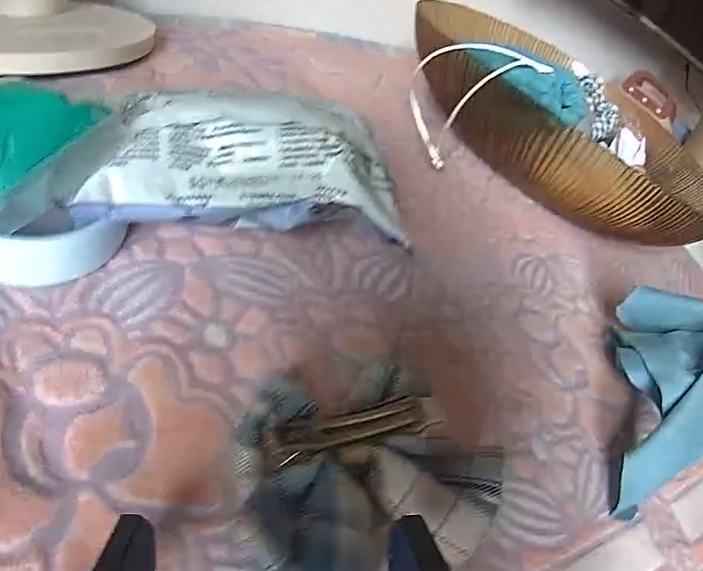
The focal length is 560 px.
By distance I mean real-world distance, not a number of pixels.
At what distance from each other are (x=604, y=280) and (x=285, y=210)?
21.2 cm

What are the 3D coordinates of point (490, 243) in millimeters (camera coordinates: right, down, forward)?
(72, -23, 283)

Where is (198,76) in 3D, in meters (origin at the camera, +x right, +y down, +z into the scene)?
(-0.086, -0.128, 0.307)

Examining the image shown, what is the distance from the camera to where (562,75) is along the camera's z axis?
10.15 inches

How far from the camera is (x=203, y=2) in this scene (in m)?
0.428

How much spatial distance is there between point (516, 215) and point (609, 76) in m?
0.537

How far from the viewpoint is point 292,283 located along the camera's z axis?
204 mm

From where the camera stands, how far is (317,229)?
23.4cm

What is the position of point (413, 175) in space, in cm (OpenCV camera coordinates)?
(3.5, -6.1, 30.6)

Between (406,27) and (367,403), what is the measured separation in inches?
18.55

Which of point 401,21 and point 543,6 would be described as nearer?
point 401,21

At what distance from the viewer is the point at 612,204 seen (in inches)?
11.15

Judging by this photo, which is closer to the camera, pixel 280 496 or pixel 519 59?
pixel 280 496

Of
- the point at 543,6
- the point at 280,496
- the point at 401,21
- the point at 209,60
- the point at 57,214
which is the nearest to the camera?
the point at 280,496

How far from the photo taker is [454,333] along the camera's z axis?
21.9 cm

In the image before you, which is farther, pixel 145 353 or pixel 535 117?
pixel 535 117

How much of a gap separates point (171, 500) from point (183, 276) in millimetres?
83

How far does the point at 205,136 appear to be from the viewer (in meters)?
0.188

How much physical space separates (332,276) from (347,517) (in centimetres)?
10.4

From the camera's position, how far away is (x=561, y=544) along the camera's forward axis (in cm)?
16.4

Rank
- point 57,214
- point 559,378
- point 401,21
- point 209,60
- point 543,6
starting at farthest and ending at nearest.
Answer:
point 543,6, point 401,21, point 209,60, point 559,378, point 57,214

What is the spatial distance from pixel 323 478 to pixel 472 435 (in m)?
0.067

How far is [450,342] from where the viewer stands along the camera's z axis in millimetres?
214
